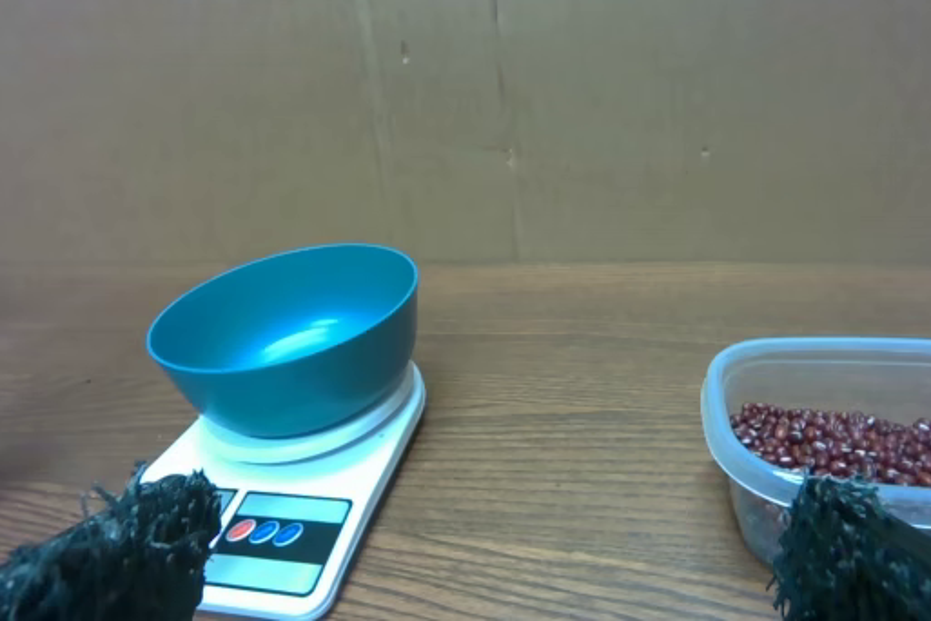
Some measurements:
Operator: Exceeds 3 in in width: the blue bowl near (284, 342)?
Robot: yep
